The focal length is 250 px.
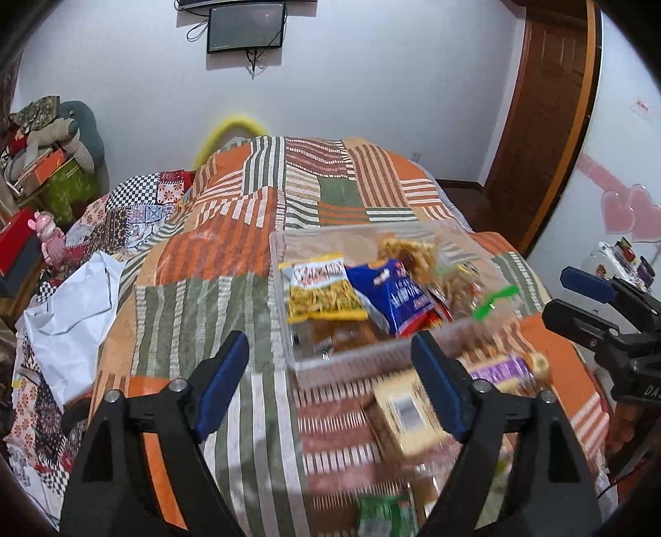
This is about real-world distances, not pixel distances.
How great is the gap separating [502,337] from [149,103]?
169.3cm

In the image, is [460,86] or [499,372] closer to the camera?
[499,372]

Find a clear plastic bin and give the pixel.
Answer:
(285, 297)

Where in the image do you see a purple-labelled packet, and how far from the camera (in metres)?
[512, 370], 0.196 metres

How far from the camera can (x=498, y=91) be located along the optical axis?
137.5 cm

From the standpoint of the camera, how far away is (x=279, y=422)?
0.632 ft

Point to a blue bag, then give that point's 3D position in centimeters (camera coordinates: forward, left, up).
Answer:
(393, 297), at (21.4, -5.3, -2.6)

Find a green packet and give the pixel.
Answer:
(384,516)

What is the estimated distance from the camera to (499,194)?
180.7 centimetres

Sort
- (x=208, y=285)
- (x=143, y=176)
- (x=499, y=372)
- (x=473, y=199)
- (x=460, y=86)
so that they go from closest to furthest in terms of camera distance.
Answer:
(x=499, y=372) → (x=208, y=285) → (x=143, y=176) → (x=460, y=86) → (x=473, y=199)

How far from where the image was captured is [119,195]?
65.8 cm

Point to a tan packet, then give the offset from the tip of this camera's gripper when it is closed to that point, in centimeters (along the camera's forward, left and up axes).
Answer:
(407, 412), offset (4.4, -6.1, -8.3)

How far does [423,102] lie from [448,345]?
1.75 metres

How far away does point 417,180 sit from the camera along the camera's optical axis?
65.2 cm

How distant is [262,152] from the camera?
1.899 ft

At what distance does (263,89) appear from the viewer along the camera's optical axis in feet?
3.63

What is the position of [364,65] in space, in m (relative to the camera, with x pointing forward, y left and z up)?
(1.138, -0.192, 1.182)

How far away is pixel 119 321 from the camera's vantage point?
0.834 feet

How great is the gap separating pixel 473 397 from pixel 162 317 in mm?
318

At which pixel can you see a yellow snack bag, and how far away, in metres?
(319, 288), 0.221 metres

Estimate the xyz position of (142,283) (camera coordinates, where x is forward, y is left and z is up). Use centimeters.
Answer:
(27.1, 25.2, -2.2)

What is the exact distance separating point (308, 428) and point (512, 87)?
98.57 inches

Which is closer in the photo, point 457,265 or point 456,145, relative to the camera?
point 457,265
